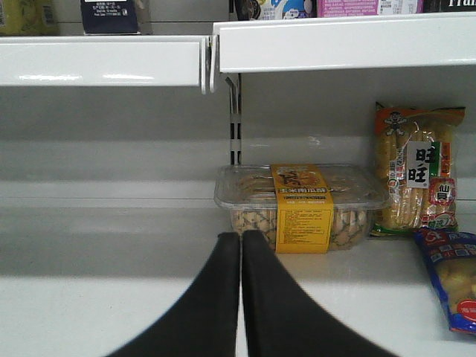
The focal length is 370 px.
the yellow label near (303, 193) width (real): 71 mm
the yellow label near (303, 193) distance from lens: 495 mm
